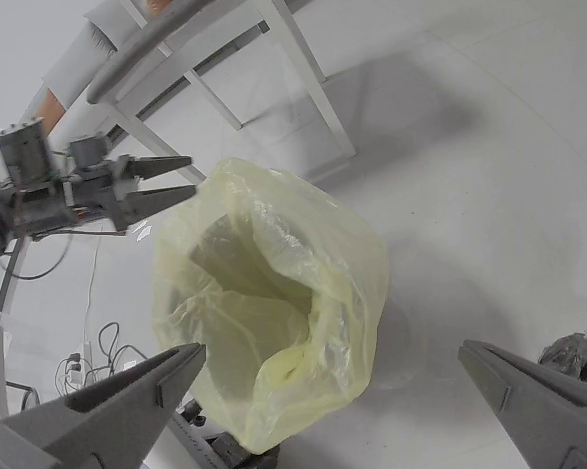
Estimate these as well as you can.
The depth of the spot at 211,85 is 1293 millimetres.
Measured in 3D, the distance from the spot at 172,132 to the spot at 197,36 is 1037 millimetres.
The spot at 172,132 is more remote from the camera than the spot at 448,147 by 782 millimetres.
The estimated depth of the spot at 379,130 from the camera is 589 millimetres.
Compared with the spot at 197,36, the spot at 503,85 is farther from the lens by 107 millimetres.
